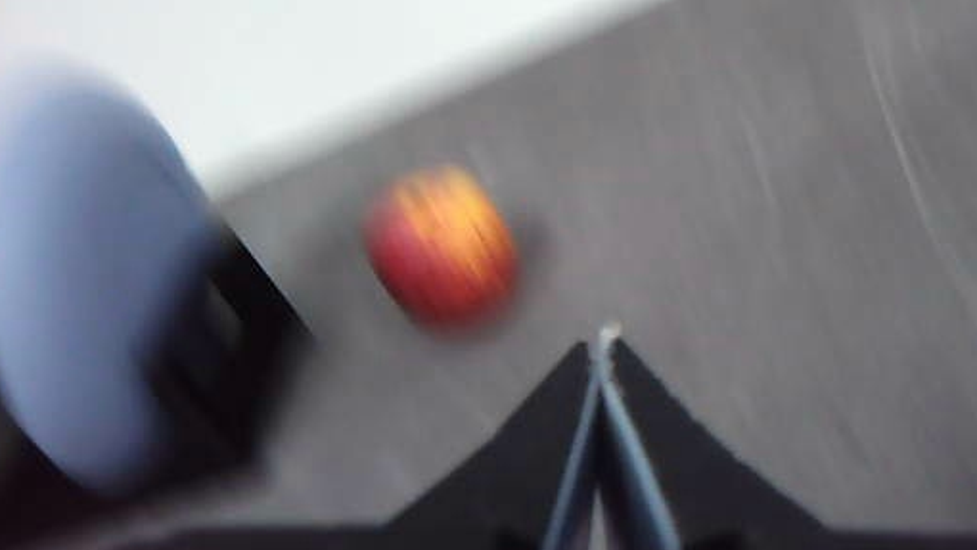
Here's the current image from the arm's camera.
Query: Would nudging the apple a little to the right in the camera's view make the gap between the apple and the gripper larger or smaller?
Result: smaller
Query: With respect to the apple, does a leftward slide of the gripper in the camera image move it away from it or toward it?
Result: toward it
